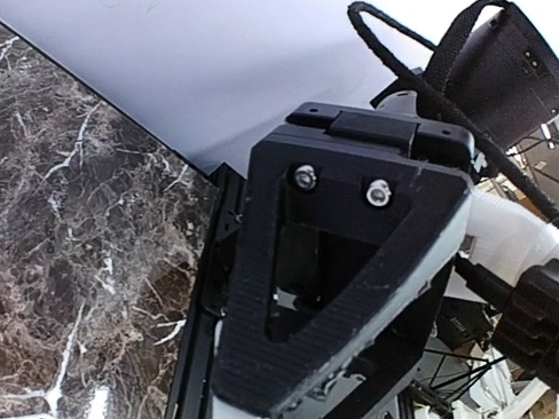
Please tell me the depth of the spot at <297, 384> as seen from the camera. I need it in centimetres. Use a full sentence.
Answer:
The camera is separated from the spot at <297, 384> by 7.0 centimetres.
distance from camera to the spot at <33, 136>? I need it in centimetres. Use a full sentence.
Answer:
Measured from the camera, the spot at <33, 136> is 39.9 centimetres away.
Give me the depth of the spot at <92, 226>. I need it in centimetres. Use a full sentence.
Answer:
Seen from the camera, the spot at <92, 226> lies at a depth of 40.3 centimetres.
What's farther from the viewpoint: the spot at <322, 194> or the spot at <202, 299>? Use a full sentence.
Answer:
Of the pair the spot at <322, 194> and the spot at <202, 299>, the one farther out is the spot at <202, 299>.
